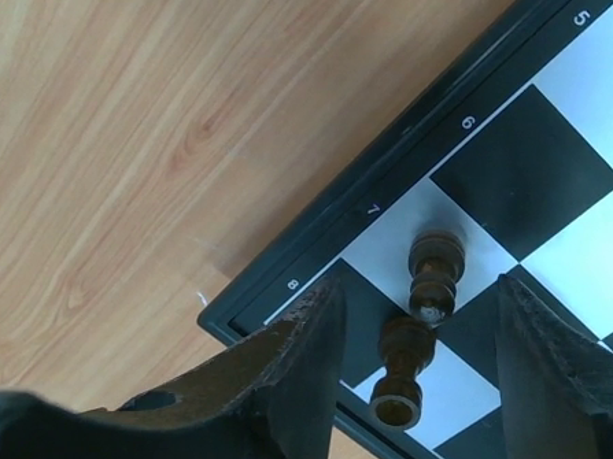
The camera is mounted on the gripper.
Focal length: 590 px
**Report the depth value at the spot at pixel (73, 369). Measure in cm. Roughly is fine. Answer in a sentence.**
The spot at pixel (73, 369) sits 25 cm from the camera.

**Tell me the distance between the camera and the spot at pixel (274, 377). Measure in cm. Roughly is fine. Answer in a sentence.**
The photo places the spot at pixel (274, 377) at a depth of 9 cm.

**Say the depth of the spot at pixel (270, 148). Measure in cm. Roughly is fine. Answer in a sentence.**
Measured from the camera, the spot at pixel (270, 148) is 18 cm away.

